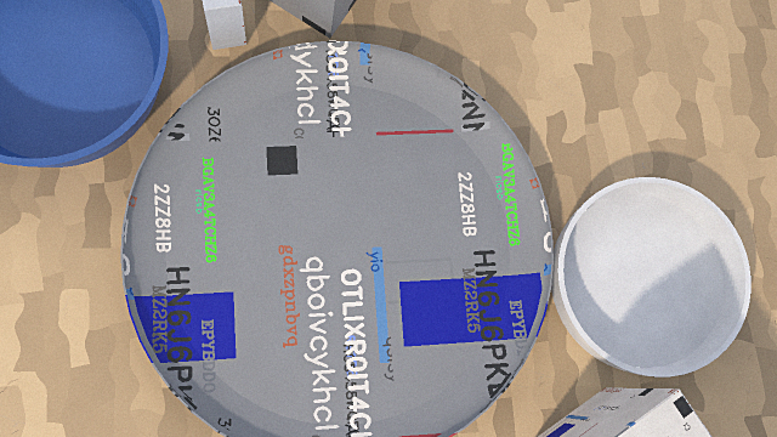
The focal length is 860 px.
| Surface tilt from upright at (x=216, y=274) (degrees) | 90 deg |
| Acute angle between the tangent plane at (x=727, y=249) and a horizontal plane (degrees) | 84 deg |
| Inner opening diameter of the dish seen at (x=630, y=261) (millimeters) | 118 millimeters |
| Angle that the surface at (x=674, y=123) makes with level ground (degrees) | 0 deg |
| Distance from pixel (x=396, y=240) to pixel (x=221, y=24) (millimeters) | 170 millimeters |
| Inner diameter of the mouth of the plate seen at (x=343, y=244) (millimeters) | 260 millimeters |
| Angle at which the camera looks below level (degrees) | 77 deg |
